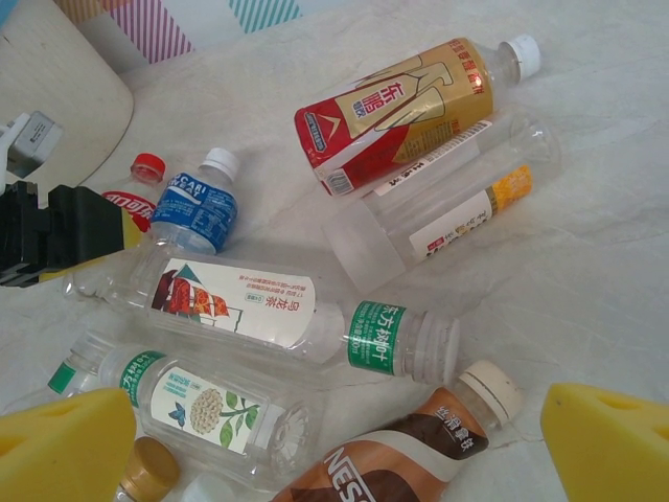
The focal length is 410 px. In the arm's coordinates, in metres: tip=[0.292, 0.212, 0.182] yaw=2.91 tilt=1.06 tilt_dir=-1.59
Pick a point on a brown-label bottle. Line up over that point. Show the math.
Brown-label bottle: at (405, 460)
Spot straight below the gripper: (432, 459)
Error right in the picture ≈ -0.012 m
Error up in the picture ≈ -0.001 m
Picture right, in the arm's axes = (cos(yaw), sin(yaw)) = (cos(2.91), sin(2.91)) = (-0.973, 0.230)
Picture up, in the arm's axes = (-sin(yaw), cos(yaw)) = (-0.230, -0.973)
Move = error right × picture right + error up × picture up = -0.012 × (-0.973, 0.230) + (-0.001) × (-0.230, -0.973) = (0.012, -0.002) m
Target = tip + move = (0.292, 0.212) + (0.012, -0.002) = (0.304, 0.210) m
Length of the move = √(0.012² + (-0.002)²) = 0.012 m
Lined up before the move (within 0.02 m)? 0.012 < 0.02, so yes
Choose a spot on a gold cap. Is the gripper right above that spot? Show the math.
Gold cap: at (152, 473)
Spot straight below the gripper: (432, 459)
Error right in the picture ≈ -0.174 m
Error up in the picture ≈ -0.001 m
Picture right, in the arm's axes = (cos(yaw), sin(yaw)) = (cos(2.91), sin(2.91)) = (-0.973, 0.230)
Picture up, in the arm's axes = (-sin(yaw), cos(yaw)) = (-0.230, -0.973)
Move = error right × picture right + error up × picture up = -0.174 × (-0.973, 0.230) + (-0.001) × (-0.230, -0.973) = (0.170, -0.039) m
Target = tip + move = (0.292, 0.212) + (0.170, -0.039) = (0.462, 0.173) m
Length of the move = √(0.170² + (-0.039)²) = 0.174 m
Lined up (within 0.02 m)? 0.174 ≥ 0.02, so no
